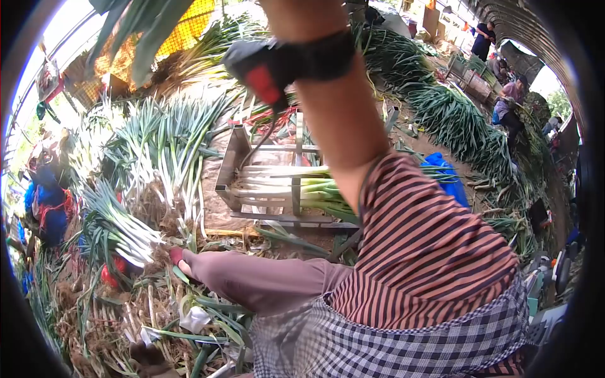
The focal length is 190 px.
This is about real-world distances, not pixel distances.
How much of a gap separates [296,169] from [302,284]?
469 mm

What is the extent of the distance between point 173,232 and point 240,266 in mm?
634

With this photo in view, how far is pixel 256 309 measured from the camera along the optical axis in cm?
43.7

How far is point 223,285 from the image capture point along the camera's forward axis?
40.7cm

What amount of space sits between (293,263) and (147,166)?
3.074 feet

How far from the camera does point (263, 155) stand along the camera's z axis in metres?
1.056

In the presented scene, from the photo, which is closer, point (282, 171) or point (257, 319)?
point (257, 319)

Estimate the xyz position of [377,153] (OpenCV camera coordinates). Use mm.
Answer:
(96, -43, 215)

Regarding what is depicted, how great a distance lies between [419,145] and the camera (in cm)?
116.3

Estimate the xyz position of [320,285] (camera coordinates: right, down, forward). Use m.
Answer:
(0.058, 0.241, 0.438)

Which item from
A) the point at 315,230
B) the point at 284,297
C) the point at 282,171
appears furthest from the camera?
the point at 315,230

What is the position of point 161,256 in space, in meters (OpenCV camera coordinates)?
(-0.642, 0.321, 0.711)

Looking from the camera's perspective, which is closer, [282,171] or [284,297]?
[284,297]

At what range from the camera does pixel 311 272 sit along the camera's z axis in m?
0.455

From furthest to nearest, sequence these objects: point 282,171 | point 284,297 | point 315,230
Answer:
point 315,230, point 282,171, point 284,297

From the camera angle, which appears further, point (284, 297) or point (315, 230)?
point (315, 230)

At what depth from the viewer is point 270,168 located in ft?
2.514

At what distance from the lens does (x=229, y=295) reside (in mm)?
419

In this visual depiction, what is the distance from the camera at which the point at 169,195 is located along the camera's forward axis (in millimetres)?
869

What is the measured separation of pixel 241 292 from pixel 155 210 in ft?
2.653

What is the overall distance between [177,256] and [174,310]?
0.851 feet

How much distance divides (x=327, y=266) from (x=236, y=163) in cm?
55.1

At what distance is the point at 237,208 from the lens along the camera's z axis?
2.378 feet
